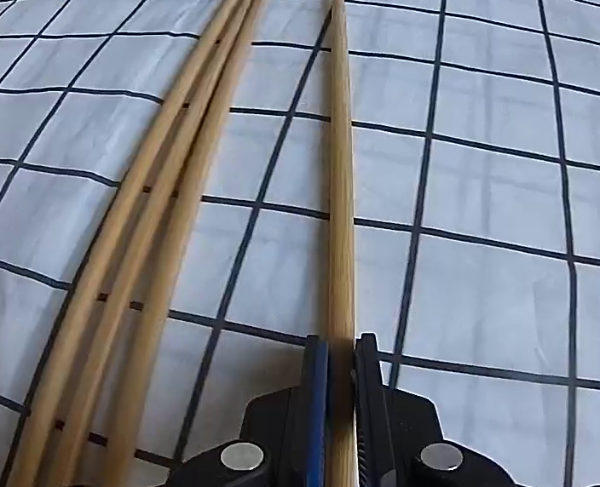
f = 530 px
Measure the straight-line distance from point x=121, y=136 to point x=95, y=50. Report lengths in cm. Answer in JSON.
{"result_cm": 6.2}
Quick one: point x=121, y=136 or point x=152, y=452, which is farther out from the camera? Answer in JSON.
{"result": "point x=121, y=136"}
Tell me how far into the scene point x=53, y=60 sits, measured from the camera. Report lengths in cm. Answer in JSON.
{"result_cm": 20.7}
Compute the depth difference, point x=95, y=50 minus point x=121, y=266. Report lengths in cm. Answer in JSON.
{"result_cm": 6.3}
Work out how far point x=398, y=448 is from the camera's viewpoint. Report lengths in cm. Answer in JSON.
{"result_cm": 8.1}
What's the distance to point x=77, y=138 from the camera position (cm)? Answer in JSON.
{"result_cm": 17.6}
